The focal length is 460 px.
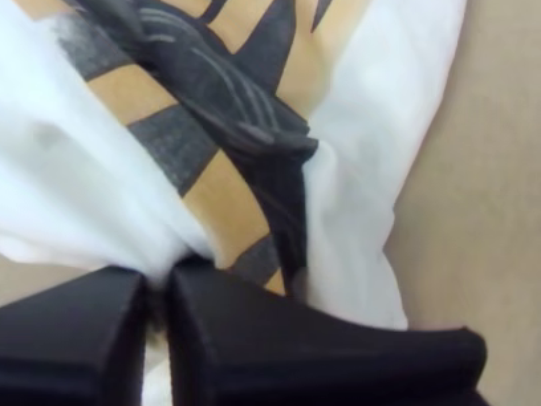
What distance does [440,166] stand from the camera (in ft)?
0.67

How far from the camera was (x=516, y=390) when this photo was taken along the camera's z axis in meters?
0.21

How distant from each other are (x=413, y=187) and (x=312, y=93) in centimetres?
6.8

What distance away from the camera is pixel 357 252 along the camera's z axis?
165mm

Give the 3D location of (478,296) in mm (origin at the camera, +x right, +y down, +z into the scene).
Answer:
(104, 47, 206)

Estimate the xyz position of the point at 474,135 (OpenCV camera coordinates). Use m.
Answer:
(0.101, -0.029, 0.206)

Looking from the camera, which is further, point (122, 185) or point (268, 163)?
point (268, 163)

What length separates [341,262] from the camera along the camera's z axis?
0.527 feet

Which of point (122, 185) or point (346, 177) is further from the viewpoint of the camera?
point (346, 177)

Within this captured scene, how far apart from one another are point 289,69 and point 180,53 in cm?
4.3

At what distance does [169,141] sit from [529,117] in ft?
0.63

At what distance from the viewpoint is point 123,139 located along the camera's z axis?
104 mm

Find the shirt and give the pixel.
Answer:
(55, 162)

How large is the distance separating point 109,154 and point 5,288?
0.14 metres

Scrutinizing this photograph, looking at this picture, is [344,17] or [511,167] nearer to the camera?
[344,17]

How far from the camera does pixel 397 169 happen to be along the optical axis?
0.17 metres

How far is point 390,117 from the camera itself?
0.18 metres

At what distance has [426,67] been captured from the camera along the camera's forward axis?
7.02 inches
